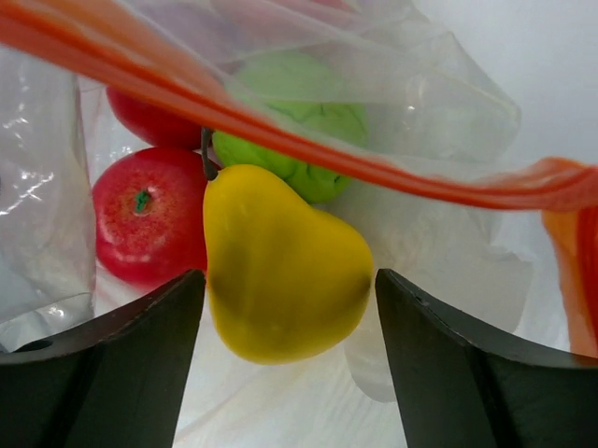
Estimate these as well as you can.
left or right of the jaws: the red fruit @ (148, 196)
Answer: From what I can see, left.
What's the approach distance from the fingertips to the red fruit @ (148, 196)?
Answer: 3.6 centimeters from the fingertips.
